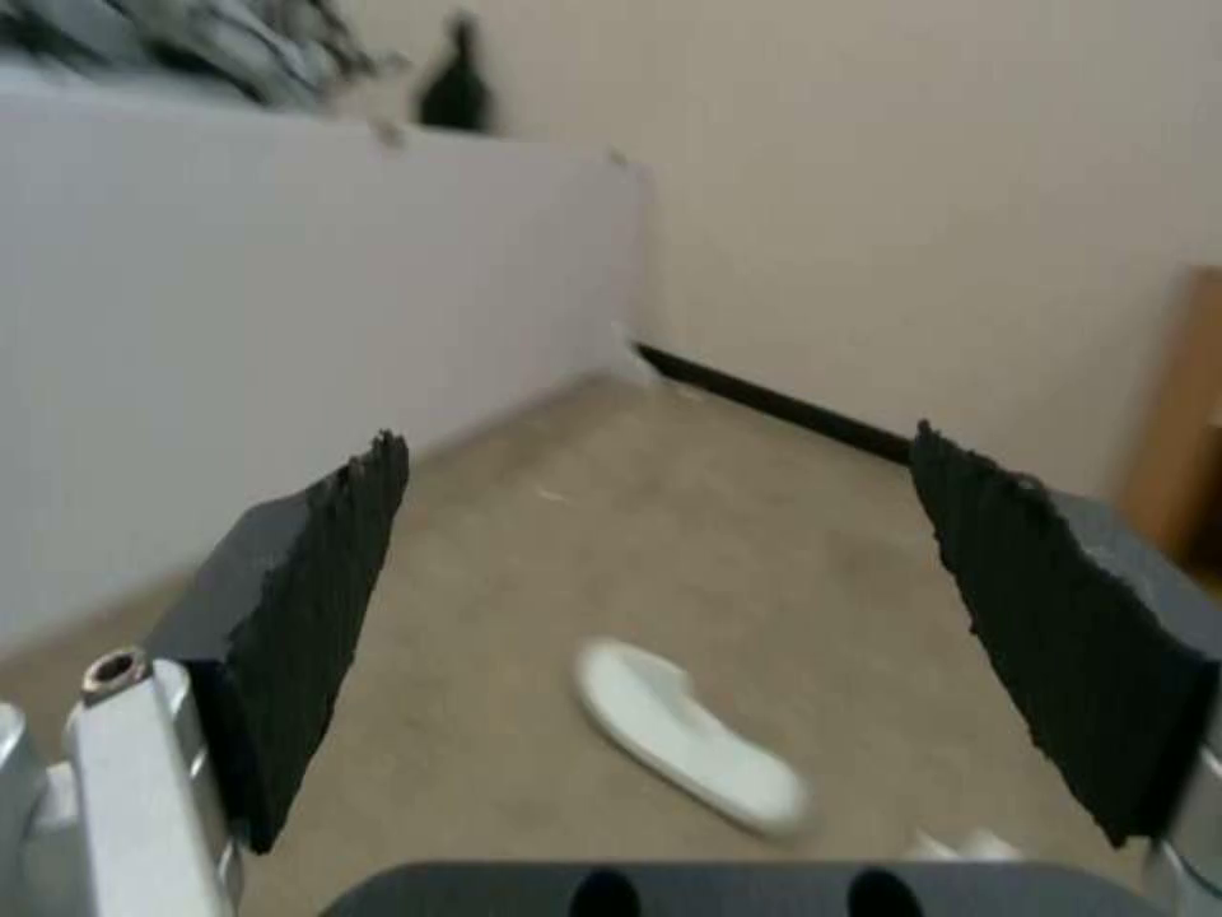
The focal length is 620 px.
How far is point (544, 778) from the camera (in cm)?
60.4
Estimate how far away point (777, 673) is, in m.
0.777
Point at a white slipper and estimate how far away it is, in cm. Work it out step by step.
Location: (688, 739)
Edge pixels: (660, 775), (709, 712)
Size in the image = √((709 - 660)² + (775 - 712)²) = 80 px
Real size ≈ 8.6 cm
Depth = focal length × real size / size in the image = 620 × 8.6 / 80 = 66.7 cm
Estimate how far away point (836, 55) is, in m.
1.299
